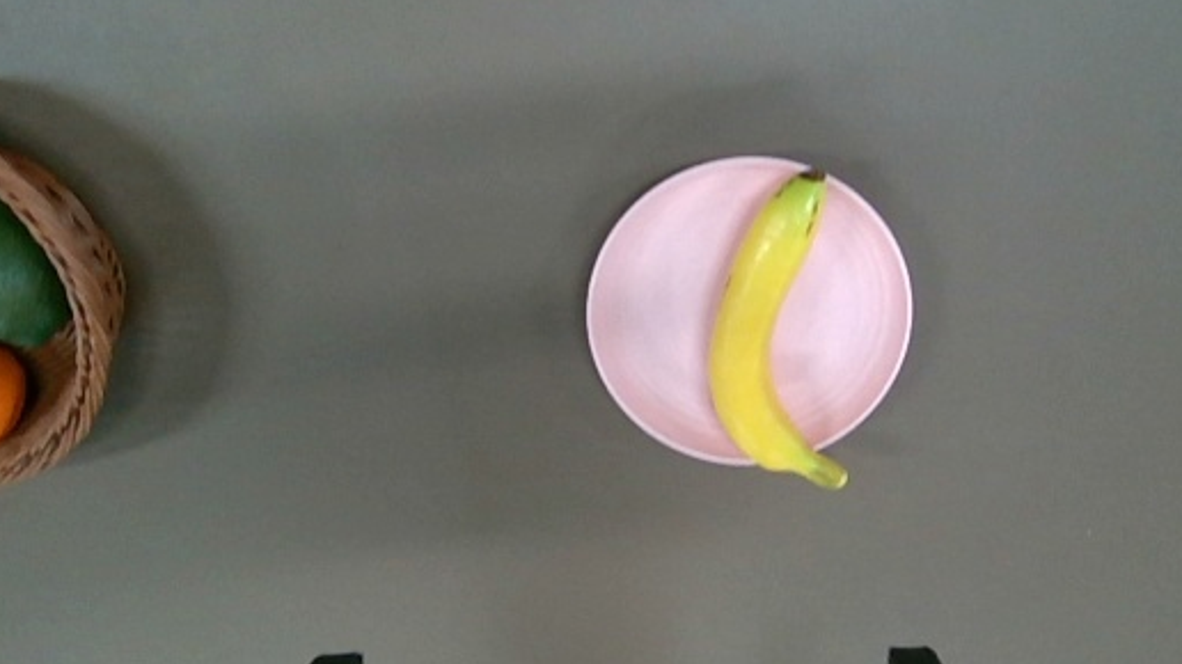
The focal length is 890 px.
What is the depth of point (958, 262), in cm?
55.4
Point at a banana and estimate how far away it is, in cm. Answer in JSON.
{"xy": [768, 259], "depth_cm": 51.5}
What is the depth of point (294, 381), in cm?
59.8
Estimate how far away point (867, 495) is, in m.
0.62
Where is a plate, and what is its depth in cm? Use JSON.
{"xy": [663, 264], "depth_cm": 55.1}
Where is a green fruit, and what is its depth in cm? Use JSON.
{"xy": [5, 294], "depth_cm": 49.9}
